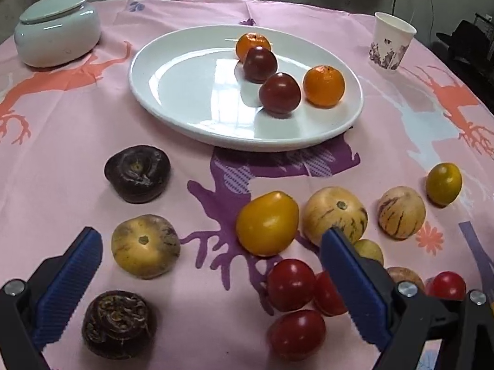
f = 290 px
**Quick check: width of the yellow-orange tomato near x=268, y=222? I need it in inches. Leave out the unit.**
1.7

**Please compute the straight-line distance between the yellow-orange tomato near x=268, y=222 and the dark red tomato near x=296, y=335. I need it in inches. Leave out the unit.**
2.7

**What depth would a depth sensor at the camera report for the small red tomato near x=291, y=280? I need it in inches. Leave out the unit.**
5.6

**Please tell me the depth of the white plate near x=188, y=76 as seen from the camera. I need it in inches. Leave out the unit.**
12.7

